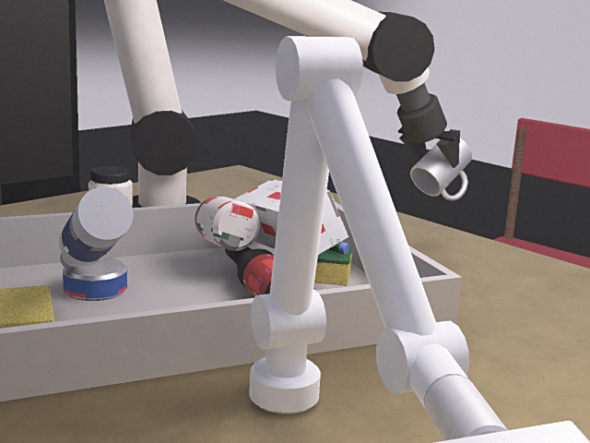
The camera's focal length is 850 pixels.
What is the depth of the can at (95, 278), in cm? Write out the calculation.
True span ≈ 8.2 cm
Edge pixels: (63, 278), (126, 278)
Span in the image = 126 - 63 = 63 px
Distance = focal length × true span / span in the image = 850 × 8.2 / 63 = 110.6 cm
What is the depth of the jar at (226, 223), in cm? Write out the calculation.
True span ≈ 6.6 cm
Edge pixels: (219, 245), (234, 199)
Span in the image = √((234 - 219)² + (245 - 199)²) = 48 px
Distance = focal length × true span / span in the image = 850 × 6.6 / 48 = 116.9 cm
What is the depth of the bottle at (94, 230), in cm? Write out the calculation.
True span ≈ 5.7 cm
Edge pixels: (73, 212), (112, 246)
Span in the image = √((112 - 73)² + (246 - 212)²) = 52 px
Distance = focal length × true span / span in the image = 850 × 5.7 / 52 = 93.2 cm
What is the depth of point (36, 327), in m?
0.861
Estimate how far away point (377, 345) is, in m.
0.755
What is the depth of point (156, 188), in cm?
141.6
